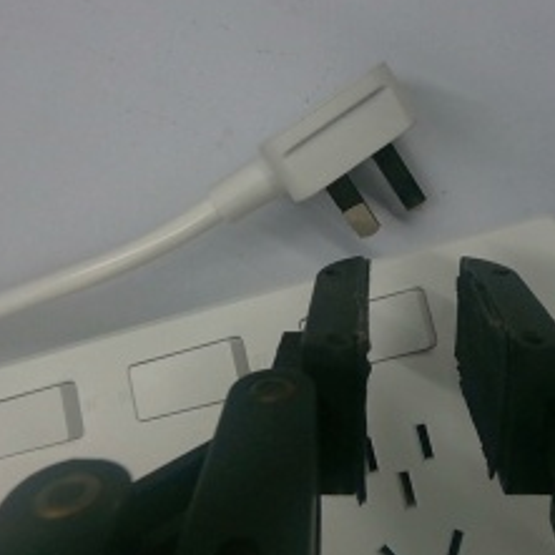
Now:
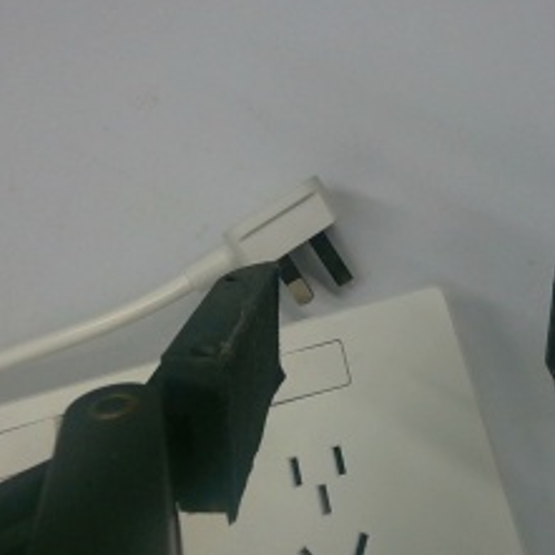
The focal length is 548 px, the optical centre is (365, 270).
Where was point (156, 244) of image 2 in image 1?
[167, 156]
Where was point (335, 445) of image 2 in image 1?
[419, 423]
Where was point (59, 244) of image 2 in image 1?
[43, 157]
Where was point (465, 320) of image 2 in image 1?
out of view
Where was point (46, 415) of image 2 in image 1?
[52, 382]
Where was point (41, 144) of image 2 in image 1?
[5, 23]
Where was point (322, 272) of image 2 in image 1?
[387, 193]
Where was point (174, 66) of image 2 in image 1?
out of view
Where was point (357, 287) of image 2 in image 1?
[430, 210]
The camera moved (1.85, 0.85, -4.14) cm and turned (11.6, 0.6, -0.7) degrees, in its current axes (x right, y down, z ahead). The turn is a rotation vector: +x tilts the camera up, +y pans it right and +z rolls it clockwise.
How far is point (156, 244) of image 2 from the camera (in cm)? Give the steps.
In image 1: (167, 156)
Lens distortion: small
Without the rotation = (167, 156) rotated by (-11.6, -0.6, 0.7) degrees = (166, 266)
Shift in y = 266 − 244 = 22 px
Pixels from centre = 266 − 270 = -4 px
Depth = (focal length × move down − pixels from centre × move ahead) / shift = (548 × 0.85 − (-4) × (-4.14)) / 22 = (465.8 − 16.56) / 22 = 449.24 / 22 = 20.4 cm
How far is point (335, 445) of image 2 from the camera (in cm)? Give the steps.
In image 1: (419, 423)
Lens distortion: small
Without the rotation = (419, 423) rotated by (-11.6, -0.6, 0.7) degrees = (415, 552)
Shift in y = 552 − 445 = 107 px
Pixels from centre = 552 − 270 = 282 px
Depth = (focal length × move down − pixels from centre × move ahead) / shift = (548 × 0.85 − 282 × (-4.14)) / 107 = (465.8 − (-1167.48)) / 107 = 1633.28 / 107 = 15.3 cm
